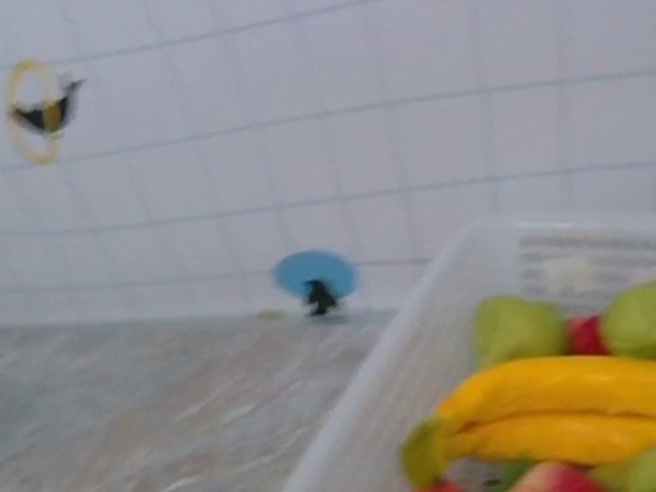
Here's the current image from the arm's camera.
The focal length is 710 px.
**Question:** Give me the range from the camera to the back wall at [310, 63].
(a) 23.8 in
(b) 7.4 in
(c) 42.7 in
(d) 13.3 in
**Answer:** a

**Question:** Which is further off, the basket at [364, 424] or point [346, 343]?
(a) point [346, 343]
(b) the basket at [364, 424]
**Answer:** a

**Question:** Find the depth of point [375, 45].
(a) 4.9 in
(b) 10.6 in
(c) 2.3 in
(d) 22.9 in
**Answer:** d

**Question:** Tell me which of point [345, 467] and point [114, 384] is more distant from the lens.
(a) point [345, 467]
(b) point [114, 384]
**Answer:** b

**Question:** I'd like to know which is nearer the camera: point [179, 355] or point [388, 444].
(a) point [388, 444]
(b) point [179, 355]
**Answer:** a

